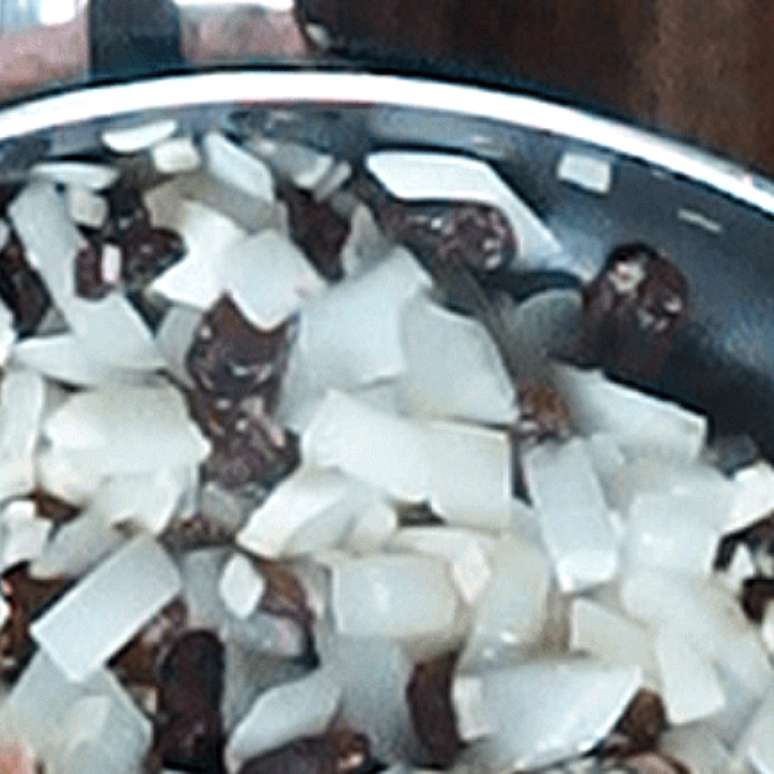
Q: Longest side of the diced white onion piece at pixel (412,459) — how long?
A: About 29 mm.
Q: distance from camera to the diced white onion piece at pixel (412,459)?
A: I'd say 802 mm.
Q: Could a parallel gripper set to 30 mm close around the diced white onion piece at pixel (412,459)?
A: yes
